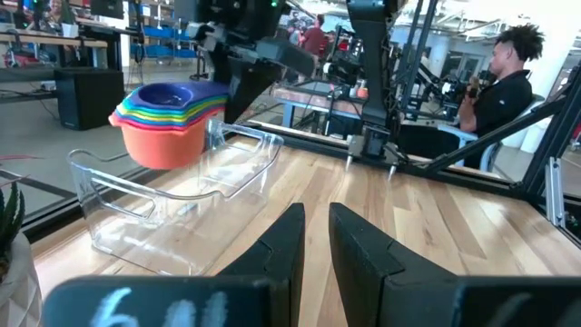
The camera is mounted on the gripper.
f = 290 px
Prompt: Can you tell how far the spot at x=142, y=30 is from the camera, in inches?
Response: 135.4in or so.

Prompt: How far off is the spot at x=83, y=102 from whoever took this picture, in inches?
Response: Around 116.9in.

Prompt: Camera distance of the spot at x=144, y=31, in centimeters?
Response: 346.0cm, roughly.

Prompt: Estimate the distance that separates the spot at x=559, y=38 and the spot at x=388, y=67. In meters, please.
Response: ~4.118m

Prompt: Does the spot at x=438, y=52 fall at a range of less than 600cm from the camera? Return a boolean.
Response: True

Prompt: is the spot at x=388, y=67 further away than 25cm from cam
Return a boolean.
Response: True

